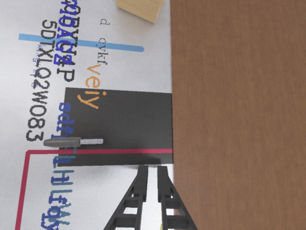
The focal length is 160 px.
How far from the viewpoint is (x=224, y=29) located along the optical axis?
1.177m

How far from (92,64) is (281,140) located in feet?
4.460

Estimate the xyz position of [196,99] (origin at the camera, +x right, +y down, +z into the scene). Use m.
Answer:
(0.284, -0.103, 1.034)

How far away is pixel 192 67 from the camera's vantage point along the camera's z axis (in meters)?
1.072

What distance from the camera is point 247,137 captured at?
3.445ft

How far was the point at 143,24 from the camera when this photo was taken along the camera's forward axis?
0.164 metres

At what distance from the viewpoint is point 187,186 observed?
924 millimetres

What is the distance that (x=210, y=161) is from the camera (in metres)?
0.976

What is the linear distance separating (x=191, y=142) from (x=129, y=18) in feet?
2.938

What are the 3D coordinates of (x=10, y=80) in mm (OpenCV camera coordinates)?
(-120, -29, 132)

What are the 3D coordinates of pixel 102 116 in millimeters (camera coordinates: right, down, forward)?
(-44, 1, 140)

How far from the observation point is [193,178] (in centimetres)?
94.0

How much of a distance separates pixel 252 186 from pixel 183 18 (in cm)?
121.6

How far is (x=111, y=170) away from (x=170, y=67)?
4.39 inches

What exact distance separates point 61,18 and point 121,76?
7.9cm

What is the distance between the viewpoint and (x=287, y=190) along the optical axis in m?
1.034

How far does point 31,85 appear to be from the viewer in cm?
13.4

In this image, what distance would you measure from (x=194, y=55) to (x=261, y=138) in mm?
726
